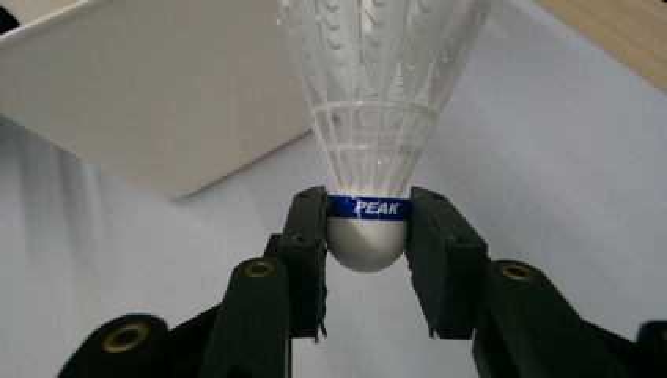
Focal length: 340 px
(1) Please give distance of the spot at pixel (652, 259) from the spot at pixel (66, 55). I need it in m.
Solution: approx 0.30 m
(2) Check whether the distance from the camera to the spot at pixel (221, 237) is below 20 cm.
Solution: nope
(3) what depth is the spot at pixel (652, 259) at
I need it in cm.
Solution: Somewhere near 19 cm.
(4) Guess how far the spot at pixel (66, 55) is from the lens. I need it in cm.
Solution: I'd say 13 cm.
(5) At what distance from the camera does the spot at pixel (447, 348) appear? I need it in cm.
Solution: It's roughly 19 cm from the lens.
